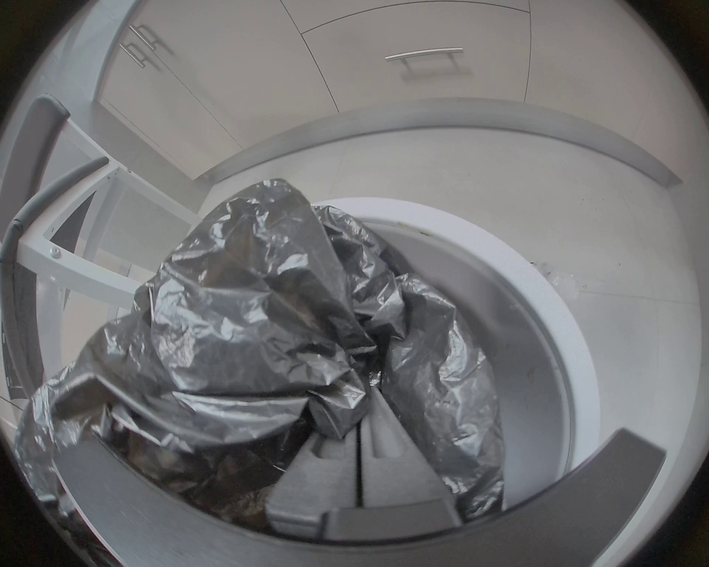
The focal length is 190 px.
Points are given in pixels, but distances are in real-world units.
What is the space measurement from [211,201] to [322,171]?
24.60 inches

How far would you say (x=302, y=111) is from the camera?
0.394 metres

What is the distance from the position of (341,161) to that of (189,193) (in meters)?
0.789

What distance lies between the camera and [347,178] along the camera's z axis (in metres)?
0.450

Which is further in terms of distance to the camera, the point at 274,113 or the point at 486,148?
the point at 274,113

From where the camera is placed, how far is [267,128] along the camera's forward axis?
1.472ft

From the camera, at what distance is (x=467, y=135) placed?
1.240 feet

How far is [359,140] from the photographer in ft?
1.623

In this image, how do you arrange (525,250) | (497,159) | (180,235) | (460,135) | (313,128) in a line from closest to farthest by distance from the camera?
(525,250)
(497,159)
(460,135)
(313,128)
(180,235)

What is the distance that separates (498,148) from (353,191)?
1.254 ft

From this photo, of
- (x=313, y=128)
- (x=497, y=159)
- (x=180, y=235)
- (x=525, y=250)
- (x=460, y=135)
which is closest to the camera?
(x=525, y=250)

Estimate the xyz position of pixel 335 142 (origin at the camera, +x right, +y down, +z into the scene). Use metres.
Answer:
(-0.061, -0.459, 0.531)

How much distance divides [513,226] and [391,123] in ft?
1.428

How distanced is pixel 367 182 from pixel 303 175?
0.228 m

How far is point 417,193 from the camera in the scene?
366mm

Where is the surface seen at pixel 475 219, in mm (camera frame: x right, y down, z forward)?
(226, -120, 308)

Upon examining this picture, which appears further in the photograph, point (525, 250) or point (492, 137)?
point (492, 137)

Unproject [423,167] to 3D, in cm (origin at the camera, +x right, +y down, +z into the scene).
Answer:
(16.0, -26.7, 38.5)

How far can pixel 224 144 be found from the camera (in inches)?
19.68

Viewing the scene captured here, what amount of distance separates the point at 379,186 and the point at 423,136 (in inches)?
8.58

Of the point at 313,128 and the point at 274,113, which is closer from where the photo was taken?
the point at 274,113

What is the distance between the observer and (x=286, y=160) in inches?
23.34

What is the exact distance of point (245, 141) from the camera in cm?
49.5
